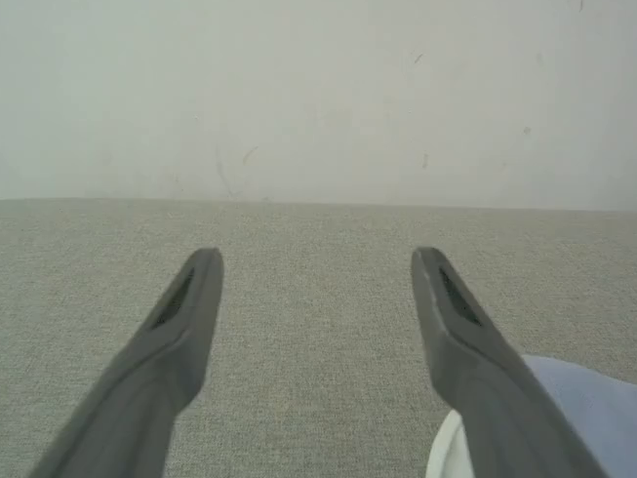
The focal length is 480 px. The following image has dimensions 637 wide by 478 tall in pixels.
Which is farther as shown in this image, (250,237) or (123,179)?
(123,179)

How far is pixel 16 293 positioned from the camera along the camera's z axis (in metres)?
0.34

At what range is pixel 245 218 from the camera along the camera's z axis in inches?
16.64

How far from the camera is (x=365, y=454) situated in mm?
229

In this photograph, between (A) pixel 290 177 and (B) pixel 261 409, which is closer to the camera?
(B) pixel 261 409

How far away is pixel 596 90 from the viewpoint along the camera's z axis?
1.804 feet

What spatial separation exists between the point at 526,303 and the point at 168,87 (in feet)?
1.47

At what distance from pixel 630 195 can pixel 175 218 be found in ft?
1.92

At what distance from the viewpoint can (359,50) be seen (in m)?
0.52

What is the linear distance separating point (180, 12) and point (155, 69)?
0.243ft

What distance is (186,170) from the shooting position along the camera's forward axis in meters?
0.61

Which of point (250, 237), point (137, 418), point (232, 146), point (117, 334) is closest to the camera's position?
point (137, 418)

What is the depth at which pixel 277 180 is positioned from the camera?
62.4 cm

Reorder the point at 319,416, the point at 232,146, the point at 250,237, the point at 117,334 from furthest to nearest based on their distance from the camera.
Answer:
the point at 232,146, the point at 250,237, the point at 117,334, the point at 319,416

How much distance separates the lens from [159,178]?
62.1 cm

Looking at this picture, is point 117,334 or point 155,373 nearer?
point 155,373

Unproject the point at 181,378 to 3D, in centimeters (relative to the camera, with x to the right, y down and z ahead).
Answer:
(-2.2, 2.3, 8.1)

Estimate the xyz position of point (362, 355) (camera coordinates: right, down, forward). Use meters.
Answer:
(0.024, 0.065, 0.278)

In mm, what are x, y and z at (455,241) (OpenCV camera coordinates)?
(107, 2, 379)

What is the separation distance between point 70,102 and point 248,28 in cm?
23.2

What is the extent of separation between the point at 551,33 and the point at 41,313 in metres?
0.56

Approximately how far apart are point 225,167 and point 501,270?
1.257 feet

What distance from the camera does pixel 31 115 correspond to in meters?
0.57
